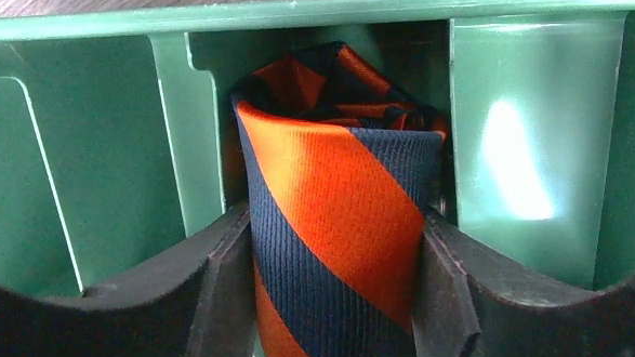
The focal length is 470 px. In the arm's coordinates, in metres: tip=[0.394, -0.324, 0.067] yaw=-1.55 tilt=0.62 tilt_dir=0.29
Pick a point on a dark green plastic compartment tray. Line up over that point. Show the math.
Dark green plastic compartment tray: pixel (613, 86)
Going straight down, the gripper lands at: (332, 203)
Offset right in the picture ~ 0.093 m
Offset up in the picture ~ 0.034 m
Picture right, in the arm's axes = (cos(yaw), sin(yaw)) = (cos(-1.55), sin(-1.55)) = (0.021, -1.000)
Picture up, in the arm's axes = (-sin(yaw), cos(yaw)) = (1.000, 0.021)
Move = offset right * picture right + offset up * picture up = 0.093 * (0.021, -1.000) + 0.034 * (1.000, 0.021) = (0.036, -0.092) m
Target = tip + move = (0.394, -0.324) + (0.036, -0.092) = (0.430, -0.416) m
Distance to move = sqrt(0.036**2 + (-0.092)**2) = 0.099 m
Already lined up (within 0.02 m)? 0.099 >= 0.02, so no
